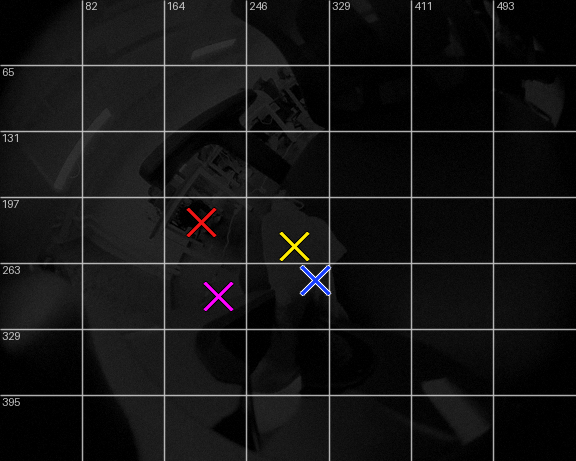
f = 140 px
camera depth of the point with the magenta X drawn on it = 112.3cm
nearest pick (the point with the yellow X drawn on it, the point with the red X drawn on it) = the point with the yellow X drawn on it
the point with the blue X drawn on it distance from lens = 9.7cm
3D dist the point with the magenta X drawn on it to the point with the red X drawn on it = 154.6cm
